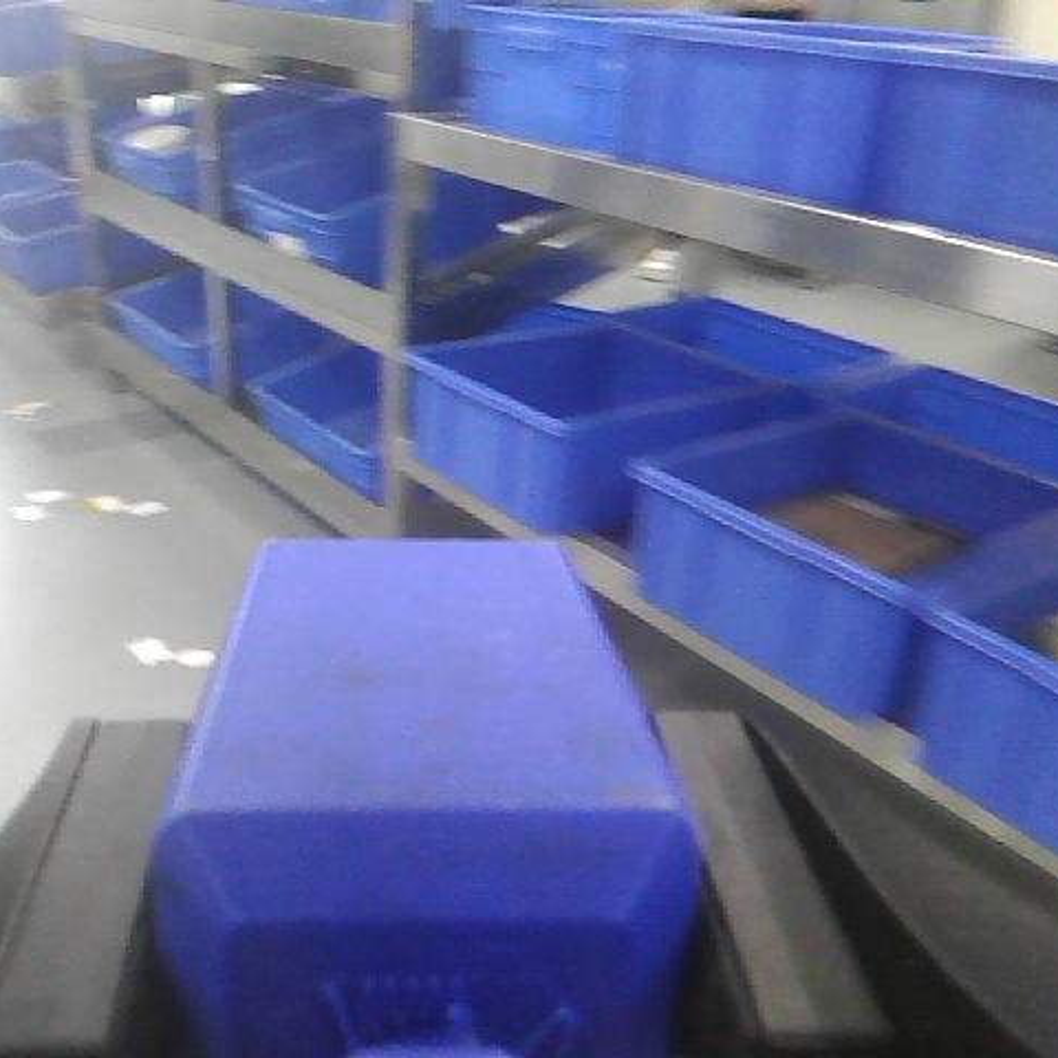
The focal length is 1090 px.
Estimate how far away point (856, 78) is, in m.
1.024
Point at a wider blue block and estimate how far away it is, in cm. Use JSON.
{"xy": [426, 832], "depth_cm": 8.6}
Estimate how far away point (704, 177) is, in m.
1.209
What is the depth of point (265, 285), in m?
2.189
